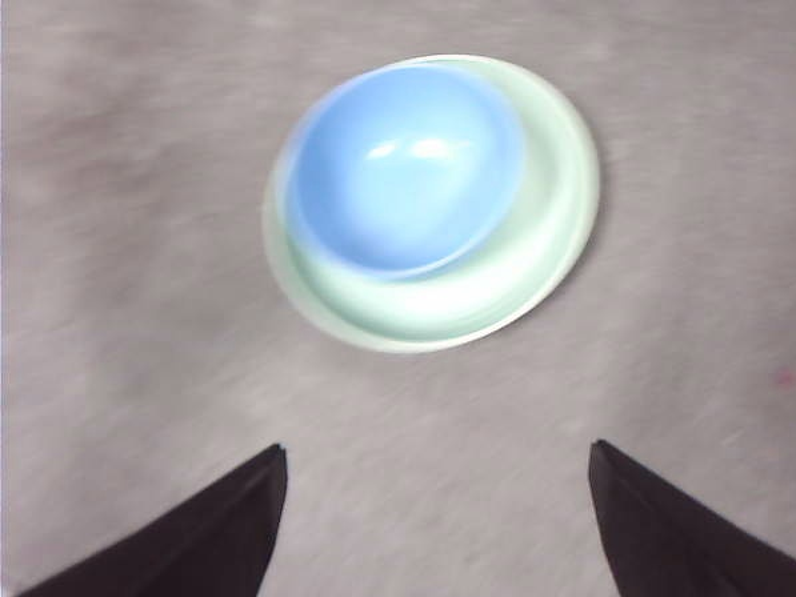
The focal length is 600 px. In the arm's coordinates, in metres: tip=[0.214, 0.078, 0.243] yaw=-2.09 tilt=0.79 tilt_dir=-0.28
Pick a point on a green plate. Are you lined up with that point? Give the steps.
Green plate: pixel (455, 305)
Where the gripper would land if lowered vertically: (529, 526)
Error right in the image ≈ -0.038 m
Error up in the image ≈ 0.127 m
Image right, in the arm's axes = (cos(yaw), sin(yaw)) = (cos(-2.09), sin(-2.09)) = (-0.496, -0.868)
Image up, in the arm's axes = (-sin(yaw), cos(yaw)) = (0.868, -0.496)
Move = error right × image right + error up × image up = -0.038 × (-0.496, -0.868) + 0.127 × (0.868, -0.496) = (0.129, -0.030) m
New position = tip + move = (0.214, 0.078) + (0.129, -0.030) = (0.343, 0.048) m
Distance to move = √(0.129² + (-0.030)²) = 0.132 m
Lined up (within 0.02 m)? 0.132 ≥ 0.02, so no
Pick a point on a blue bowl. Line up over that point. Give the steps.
Blue bowl: pixel (404, 167)
Where the gripper would land if lowered vertically: (529, 526)
Error right in the image ≈ -0.073 m
Error up in the image ≈ 0.230 m
Image right, in the arm's axes = (cos(yaw), sin(yaw)) = (cos(-2.09), sin(-2.09)) = (-0.496, -0.868)
Image up, in the arm's axes = (-sin(yaw), cos(yaw)) = (0.868, -0.496)
Move = error right × image right + error up × image up = -0.073 × (-0.496, -0.868) + 0.230 × (0.868, -0.496) = (0.236, -0.051) m
New position = tip + move = (0.214, 0.078) + (0.236, -0.051) = (0.450, 0.027) m
Distance to move = √(0.236² + (-0.051)²) = 0.241 m
Lined up before moving (within 0.02 m)? 0.241 ≥ 0.02, so no
